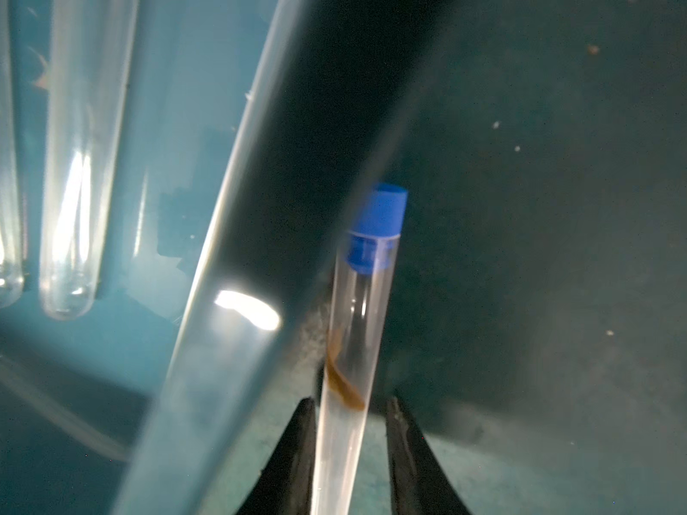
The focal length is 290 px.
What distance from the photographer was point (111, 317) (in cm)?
11.2

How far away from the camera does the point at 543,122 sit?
0.067 meters

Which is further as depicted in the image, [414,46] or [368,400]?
[368,400]

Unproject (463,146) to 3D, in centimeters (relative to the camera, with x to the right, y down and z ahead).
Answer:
(3.0, -2.6, 7.2)

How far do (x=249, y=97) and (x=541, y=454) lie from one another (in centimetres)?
13.3

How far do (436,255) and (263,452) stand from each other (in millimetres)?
101

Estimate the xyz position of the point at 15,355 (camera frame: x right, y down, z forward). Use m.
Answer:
(-0.140, 0.039, 0.125)

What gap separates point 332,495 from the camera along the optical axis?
107mm

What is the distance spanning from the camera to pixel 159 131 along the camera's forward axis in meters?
0.086

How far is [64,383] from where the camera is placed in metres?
0.124

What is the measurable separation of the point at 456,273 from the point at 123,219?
109mm

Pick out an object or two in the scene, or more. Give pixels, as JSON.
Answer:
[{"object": "stained tube", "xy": [349, 356]}]

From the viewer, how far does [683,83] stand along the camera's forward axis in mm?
60

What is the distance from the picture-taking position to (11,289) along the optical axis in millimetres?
115

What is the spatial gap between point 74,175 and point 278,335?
8.5 cm

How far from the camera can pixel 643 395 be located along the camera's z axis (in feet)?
0.263

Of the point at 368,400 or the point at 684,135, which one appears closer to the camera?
the point at 684,135
